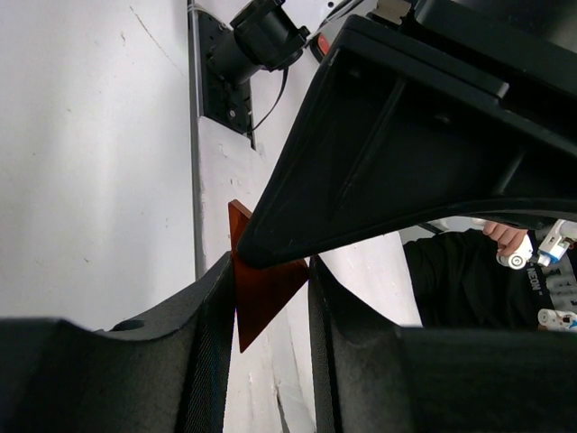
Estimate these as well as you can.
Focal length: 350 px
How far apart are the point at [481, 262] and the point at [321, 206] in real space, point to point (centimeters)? 90.0 centimeters
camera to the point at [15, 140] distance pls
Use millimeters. 284 millimeters
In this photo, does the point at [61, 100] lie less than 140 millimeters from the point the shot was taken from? no
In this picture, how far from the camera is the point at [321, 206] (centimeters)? 11.6 centimeters
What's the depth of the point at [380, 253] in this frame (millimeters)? 754 millimeters
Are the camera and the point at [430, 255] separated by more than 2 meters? no
